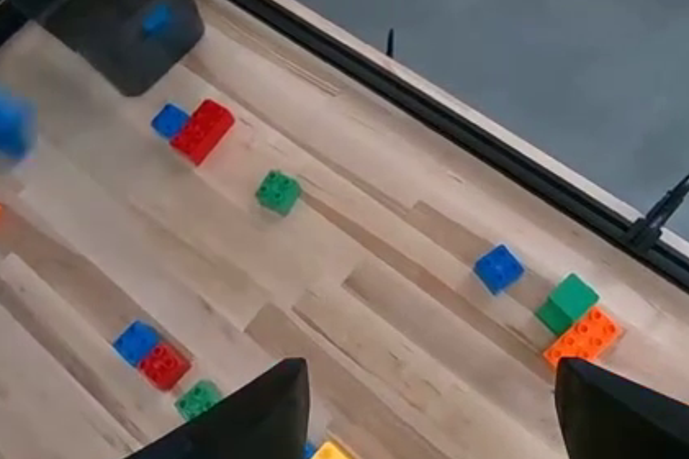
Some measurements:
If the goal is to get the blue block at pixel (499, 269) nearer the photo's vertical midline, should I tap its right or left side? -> Right
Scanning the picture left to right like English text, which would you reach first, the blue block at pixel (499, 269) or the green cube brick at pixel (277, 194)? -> The green cube brick
